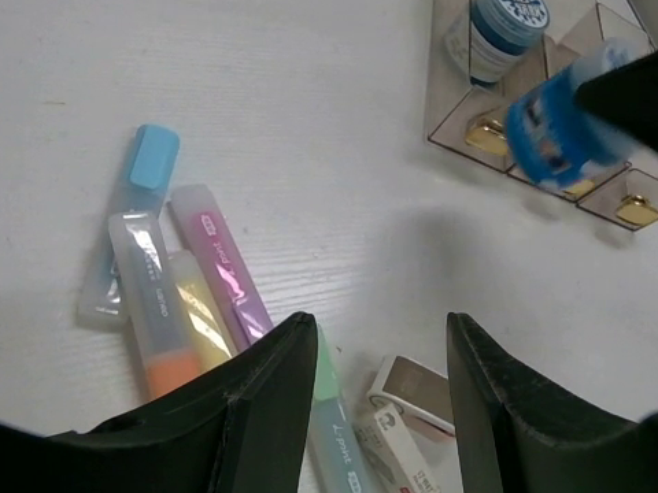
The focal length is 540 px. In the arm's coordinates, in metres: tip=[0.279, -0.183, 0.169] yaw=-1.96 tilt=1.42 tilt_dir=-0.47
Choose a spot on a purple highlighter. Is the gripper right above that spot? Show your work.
Purple highlighter: pixel (200, 221)
Where the gripper would land: (243, 431)
Gap right in the image ≈ -0.043 m
Gap up in the image ≈ 0.107 m
Image right, in the arm's axes = (cos(yaw), sin(yaw)) = (cos(-1.96), sin(-1.96)) = (-0.379, -0.925)
Image up, in the arm's axes = (-sin(yaw), cos(yaw)) = (0.925, -0.379)
Move = gap right × image right + gap up × image up = -0.043 × (-0.379, -0.925) + 0.107 × (0.925, -0.379) = (0.115, -0.001) m
New position = tip + move = (0.279, -0.183) + (0.115, -0.001) = (0.394, -0.184) m
Length of the move = √(0.115² + (-0.001)²) = 0.115 m
Lined up (within 0.02 m)? 0.115 ≥ 0.02, so no
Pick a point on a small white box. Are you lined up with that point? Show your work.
Small white box: pixel (387, 441)
Where the gripper would land: (243, 431)
Gap right in the image ≈ 0.069 m
Gap up in the image ≈ -0.003 m
Image right, in the arm's axes = (cos(yaw), sin(yaw)) = (cos(-1.96), sin(-1.96)) = (-0.379, -0.925)
Image up, in the arm's axes = (-sin(yaw), cos(yaw)) = (0.925, -0.379)
Move = gap right × image right + gap up × image up = 0.069 × (-0.379, -0.925) + (-0.003) × (0.925, -0.379) = (-0.029, -0.063) m
New position = tip + move = (0.279, -0.183) + (-0.029, -0.063) = (0.250, -0.246) m
Length of the move = √((-0.029)² + (-0.063)²) = 0.069 m
Lined up (within 0.02 m)? 0.069 ≥ 0.02, so no
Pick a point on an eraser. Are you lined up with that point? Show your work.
Eraser: pixel (417, 389)
Where the gripper would land: (243, 431)
Gap right in the image ≈ 0.084 m
Gap up in the image ≈ 0.026 m
Image right, in the arm's axes = (cos(yaw), sin(yaw)) = (cos(-1.96), sin(-1.96)) = (-0.379, -0.925)
Image up, in the arm's axes = (-sin(yaw), cos(yaw)) = (0.925, -0.379)
Move = gap right × image right + gap up × image up = 0.084 × (-0.379, -0.925) + 0.026 × (0.925, -0.379) = (-0.008, -0.088) m
New position = tip + move = (0.279, -0.183) + (-0.008, -0.088) = (0.271, -0.271) m
Length of the move = √((-0.008)² + (-0.088)²) = 0.088 m
Lined up (within 0.02 m)? 0.088 ≥ 0.02, so no
